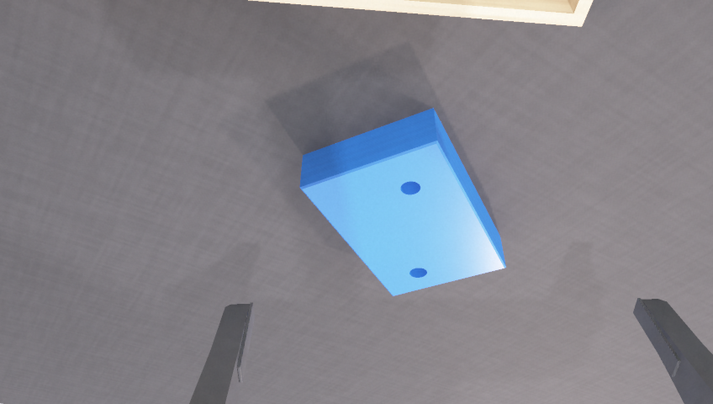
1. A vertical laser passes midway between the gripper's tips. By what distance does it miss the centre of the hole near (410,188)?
19 mm
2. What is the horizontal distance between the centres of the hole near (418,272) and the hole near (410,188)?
42 mm
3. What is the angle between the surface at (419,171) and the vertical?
90 deg
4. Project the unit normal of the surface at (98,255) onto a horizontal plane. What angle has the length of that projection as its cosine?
90 deg
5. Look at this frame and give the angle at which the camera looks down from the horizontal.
40 deg
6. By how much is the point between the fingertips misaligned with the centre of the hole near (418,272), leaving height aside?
25 mm
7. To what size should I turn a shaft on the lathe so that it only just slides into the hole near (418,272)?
6 mm
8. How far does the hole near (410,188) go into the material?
4 mm
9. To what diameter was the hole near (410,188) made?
5 mm
